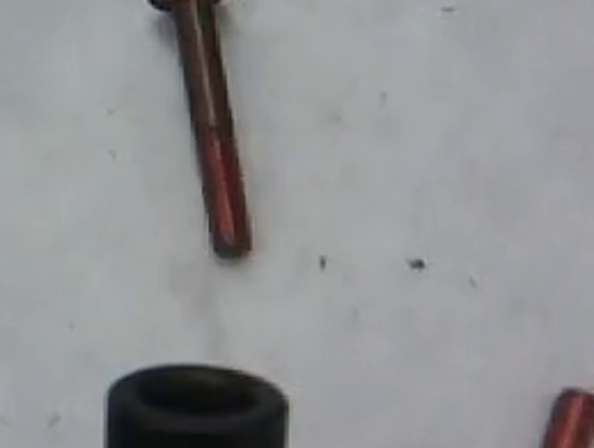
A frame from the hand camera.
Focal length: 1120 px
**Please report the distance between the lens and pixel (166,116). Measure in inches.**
10.5 in or so.

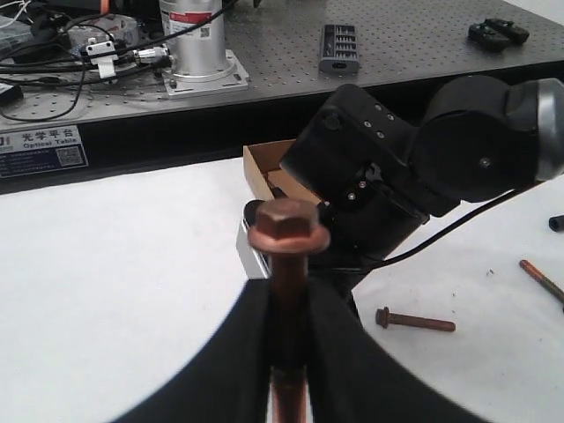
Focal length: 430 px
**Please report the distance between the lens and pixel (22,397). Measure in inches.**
14.1 in or so.

